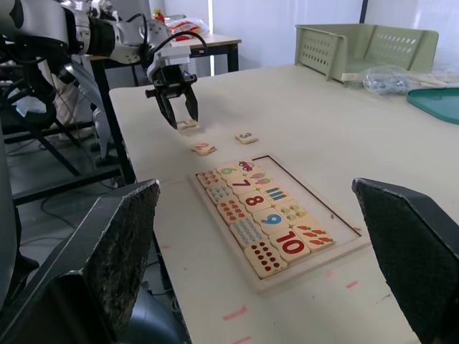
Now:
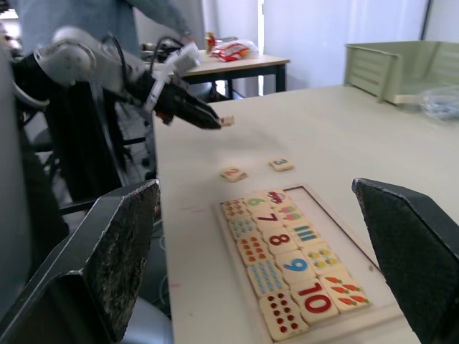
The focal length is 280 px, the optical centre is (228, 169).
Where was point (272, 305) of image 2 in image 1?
[256, 252]
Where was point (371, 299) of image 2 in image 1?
[334, 239]
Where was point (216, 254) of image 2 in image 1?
[199, 218]
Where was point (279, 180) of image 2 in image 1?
[246, 152]
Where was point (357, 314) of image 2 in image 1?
[325, 251]
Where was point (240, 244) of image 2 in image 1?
[220, 207]
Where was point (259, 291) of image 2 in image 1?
[243, 242]
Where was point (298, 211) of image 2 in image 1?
[267, 176]
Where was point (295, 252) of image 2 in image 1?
[270, 209]
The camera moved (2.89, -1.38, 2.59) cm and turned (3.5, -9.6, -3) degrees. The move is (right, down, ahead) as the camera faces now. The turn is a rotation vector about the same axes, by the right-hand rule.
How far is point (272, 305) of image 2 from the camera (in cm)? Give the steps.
Same point in image 1: (256, 252)
Lens distortion: small
Without the rotation = (256, 252) rotated by (-3.5, 9.6, 3) degrees = (301, 277)
Disparity in x = 301 − 272 = 29 px
Pixels from centre = 301 − 228 = 73 px
Depth = (focal length × move right − pixels from centre × move ahead) / disparity = (280 × 2.89 − 73 × 2.59) / 29 = (809.2 − 189.07) / 29 = 620.13 / 29 = 21.4 cm
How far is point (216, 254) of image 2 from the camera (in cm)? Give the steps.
Same point in image 1: (199, 218)
Lens distortion: small
Without the rotation = (199, 218) rotated by (-3.5, 9.6, 3) degrees = (243, 235)
Disparity in x = 243 − 216 = 27 px
Pixels from centre = 243 − 228 = 15 px
Depth = (focal length × move right − pixels from centre × move ahead) / disparity = (280 × 2.89 − 15 × 2.59) / 27 = (809.2 − 38.85) / 27 = 770.35 / 27 = 28.5 cm
